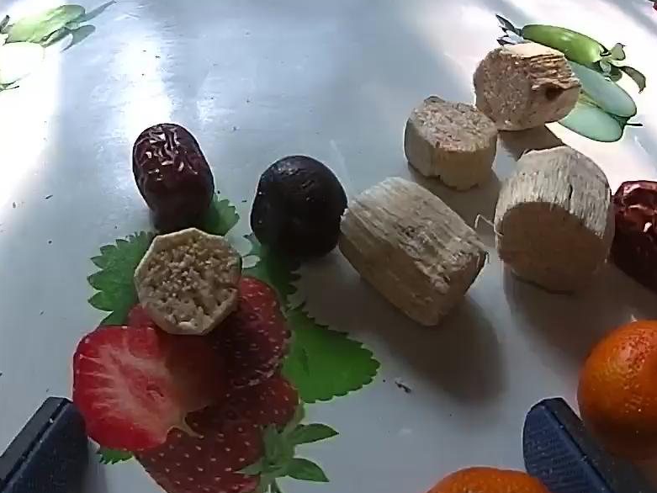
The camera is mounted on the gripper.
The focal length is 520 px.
**the dark round fruit at (301,198), width**
About 22 mm, judging by the image.

**At what distance from the camera does the dark round fruit at (301,198) appear?**
Close to 124 mm.

